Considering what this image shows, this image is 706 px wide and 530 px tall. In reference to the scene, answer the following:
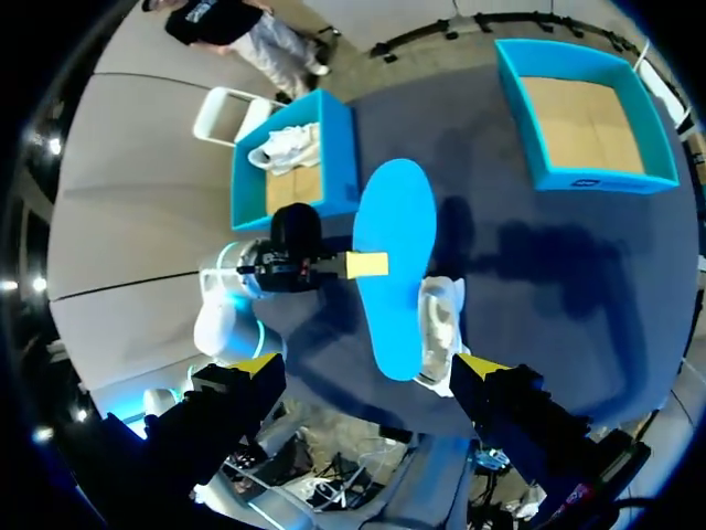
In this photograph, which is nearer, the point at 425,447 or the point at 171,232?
the point at 425,447

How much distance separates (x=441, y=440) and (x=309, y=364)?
679mm

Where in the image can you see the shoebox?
(596, 182)

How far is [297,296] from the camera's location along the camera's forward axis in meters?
0.702

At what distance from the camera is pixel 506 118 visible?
36.1 cm

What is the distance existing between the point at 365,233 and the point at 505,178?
36.0cm

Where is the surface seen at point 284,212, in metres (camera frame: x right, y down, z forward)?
(-0.103, -0.072, 0.265)

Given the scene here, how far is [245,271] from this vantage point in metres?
0.265

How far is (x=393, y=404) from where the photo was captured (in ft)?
1.938

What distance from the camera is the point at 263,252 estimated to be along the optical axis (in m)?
0.291

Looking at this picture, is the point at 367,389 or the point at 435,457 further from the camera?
the point at 435,457

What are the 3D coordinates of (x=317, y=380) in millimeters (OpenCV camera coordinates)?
(-174, 371, 719)

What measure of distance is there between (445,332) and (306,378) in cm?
53.5

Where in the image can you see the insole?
[392, 277]

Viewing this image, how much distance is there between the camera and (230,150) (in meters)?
1.464

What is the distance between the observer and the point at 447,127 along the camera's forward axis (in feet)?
1.412

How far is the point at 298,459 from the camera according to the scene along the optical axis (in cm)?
214.2

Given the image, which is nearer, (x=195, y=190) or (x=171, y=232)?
(x=171, y=232)

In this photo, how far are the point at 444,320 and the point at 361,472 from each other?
242.4 centimetres
